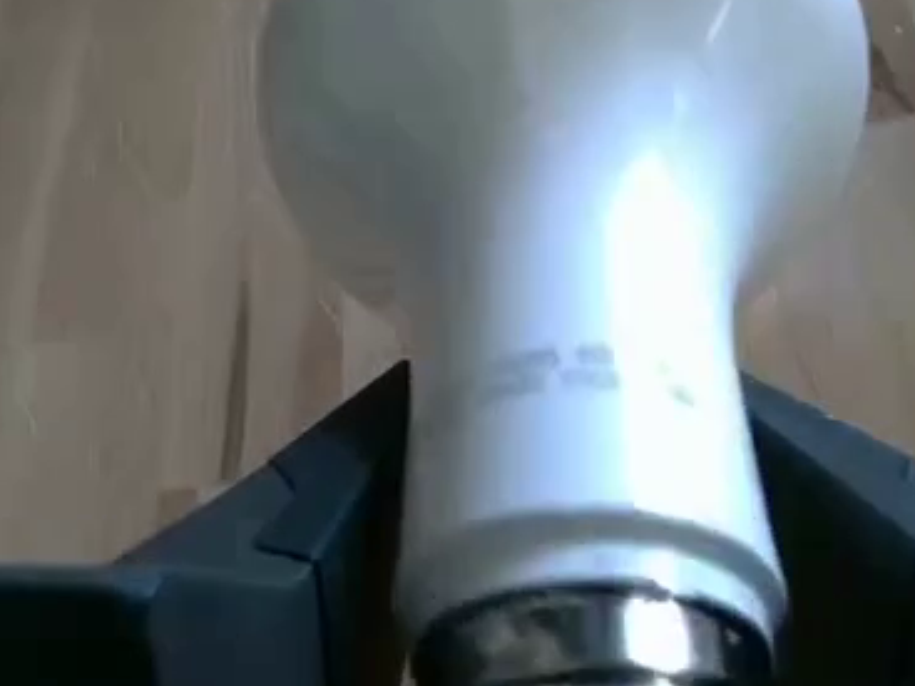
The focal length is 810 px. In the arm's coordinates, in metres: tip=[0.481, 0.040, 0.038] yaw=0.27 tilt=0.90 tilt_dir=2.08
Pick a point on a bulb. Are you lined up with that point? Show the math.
Bulb: pixel (565, 41)
Where the gripper would land if lowered vertically: (567, 389)
Offset right in the picture: about 0.009 m
Offset up in the picture: about 0.022 m
Picture right, in the arm's axes = (cos(yaw), sin(yaw)) = (cos(0.27), sin(0.27)) = (0.964, 0.267)
Picture up, in the arm's axes = (-sin(yaw), cos(yaw)) = (-0.267, 0.964)
Move = offset right * picture right + offset up * picture up = 0.009 * (0.964, 0.267) + 0.022 * (-0.267, 0.964) = (0.003, 0.024) m
Target = tip + move = (0.481, 0.040) + (0.003, 0.024) = (0.484, 0.064) m
Distance to move = sqrt(0.003^2 + 0.024^2) = 0.024 m
Lined up (within 0.02 m)? 0.024 >= 0.02, so no
